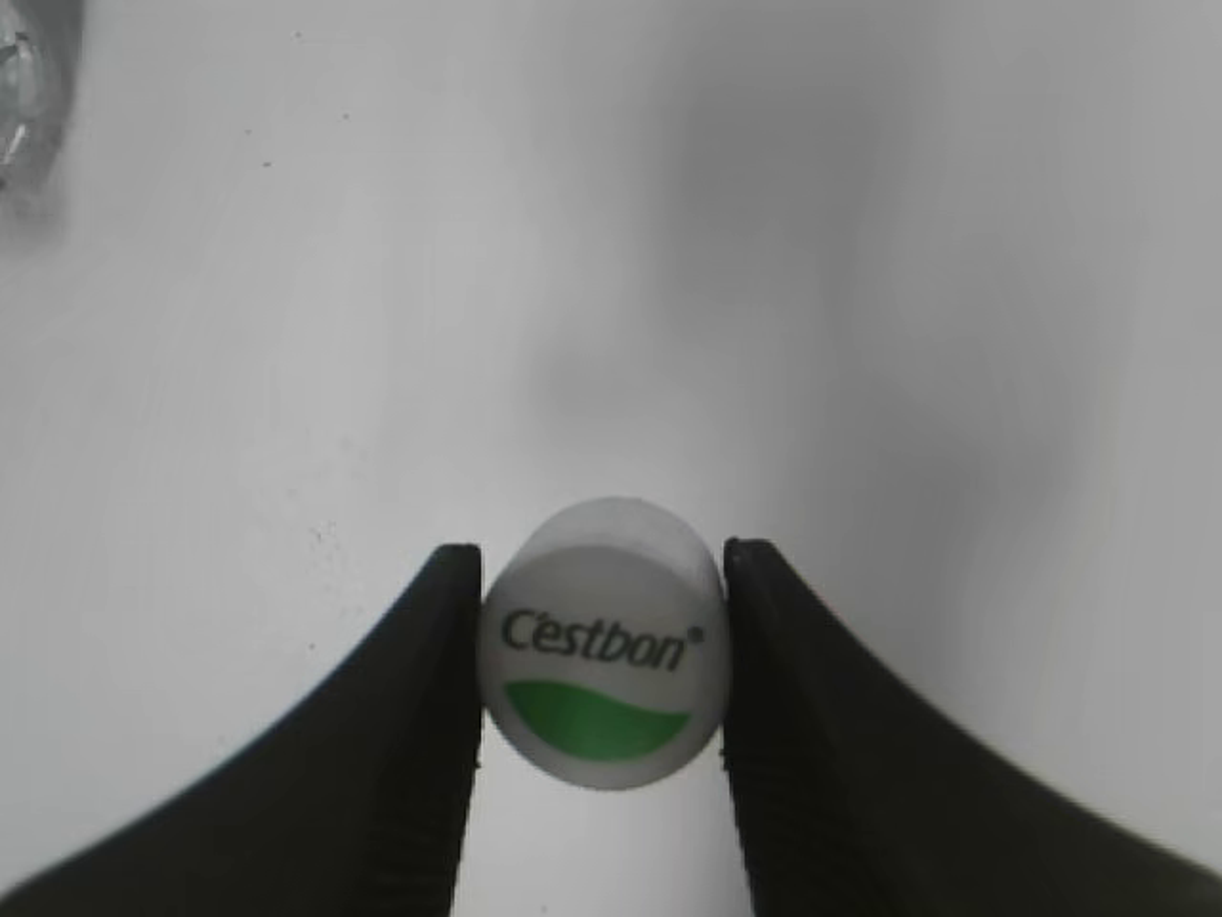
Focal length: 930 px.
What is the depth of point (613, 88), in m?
0.20
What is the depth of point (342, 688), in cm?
8.5
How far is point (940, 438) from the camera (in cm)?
20.7
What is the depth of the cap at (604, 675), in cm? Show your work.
Real span ~ 3.7 cm
Edge pixels: (604, 499), (604, 789)
Span in pixels = 789 - 499 = 290 px
Depth = focal length * real span / span in pixels = 930 * 3.7 / 290 = 11.9 cm
